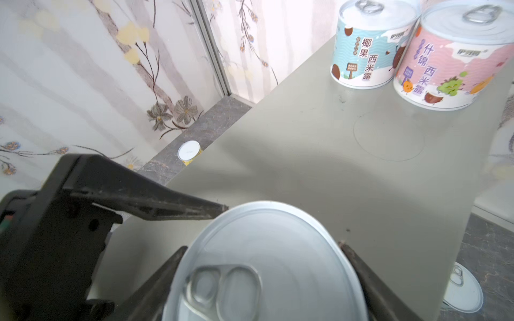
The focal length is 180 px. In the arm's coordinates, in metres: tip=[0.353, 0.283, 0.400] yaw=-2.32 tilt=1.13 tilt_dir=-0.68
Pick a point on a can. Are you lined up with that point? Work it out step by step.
Can: at (375, 25)
Where the gripper would land, going straight down: (271, 269)
Offset right in the picture: about 0.114 m
Offset up in the picture: about 0.176 m
Picture right, in the arm's axes = (cos(yaw), sin(yaw)) = (cos(-2.32), sin(-2.32)) = (-0.681, -0.732)
Picture up, in the arm's axes = (-sin(yaw), cos(yaw)) = (0.732, -0.681)
Move = offset right * picture right + offset up * picture up = 0.114 * (-0.681, -0.732) + 0.176 * (0.732, -0.681) = (0.051, -0.203) m
Goal = tip + move = (0.353, 0.283) + (0.051, -0.203) = (0.404, 0.080) m
Length of the move = sqrt(0.051^2 + (-0.203)^2) = 0.209 m
Lined up (within 0.02 m)? 0.209 >= 0.02, so no
